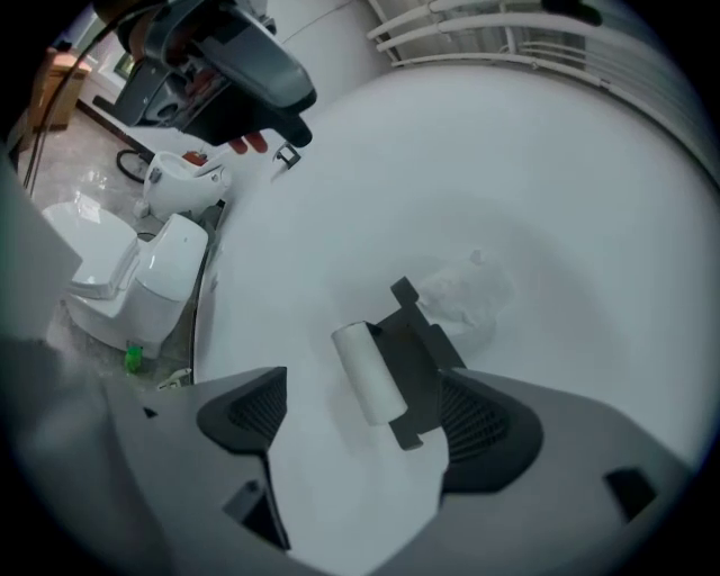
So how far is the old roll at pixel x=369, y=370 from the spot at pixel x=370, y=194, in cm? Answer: 36.0 centimetres.
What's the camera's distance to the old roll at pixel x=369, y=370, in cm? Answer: 14.6 centimetres.
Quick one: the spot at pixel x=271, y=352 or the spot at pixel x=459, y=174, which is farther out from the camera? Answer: The spot at pixel x=271, y=352.
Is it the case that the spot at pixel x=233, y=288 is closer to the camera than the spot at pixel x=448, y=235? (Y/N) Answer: N.
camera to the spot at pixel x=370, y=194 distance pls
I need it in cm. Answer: 36.2 centimetres.
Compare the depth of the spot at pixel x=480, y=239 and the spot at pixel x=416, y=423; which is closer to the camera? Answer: The spot at pixel x=416, y=423.
